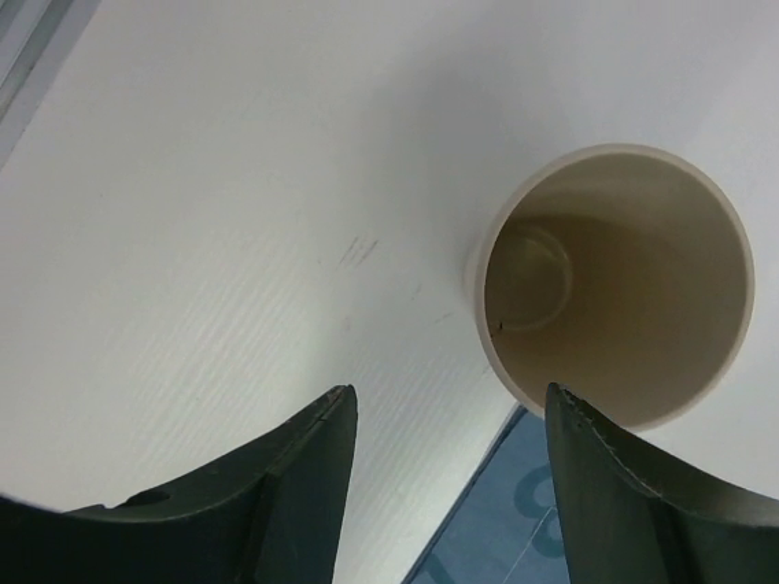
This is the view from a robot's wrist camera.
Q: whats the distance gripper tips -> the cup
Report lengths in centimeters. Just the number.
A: 12.8
